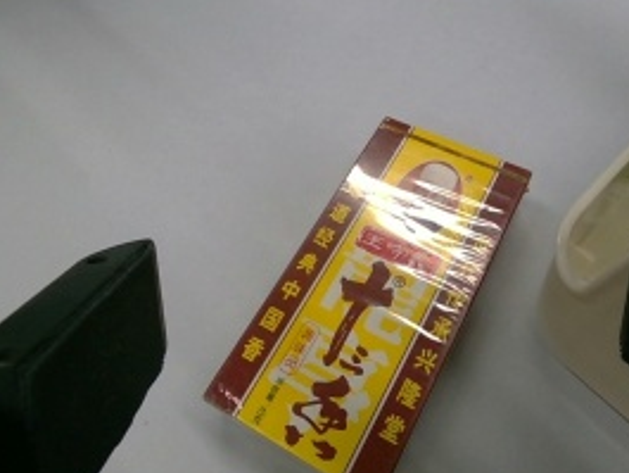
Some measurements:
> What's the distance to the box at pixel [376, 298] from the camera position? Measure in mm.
163 millimetres
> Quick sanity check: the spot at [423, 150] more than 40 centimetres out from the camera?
no
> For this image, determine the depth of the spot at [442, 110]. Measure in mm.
225 millimetres
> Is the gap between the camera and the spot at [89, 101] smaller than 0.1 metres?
no
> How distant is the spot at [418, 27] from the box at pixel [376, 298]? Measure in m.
0.155 metres
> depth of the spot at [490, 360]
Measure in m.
0.174 metres
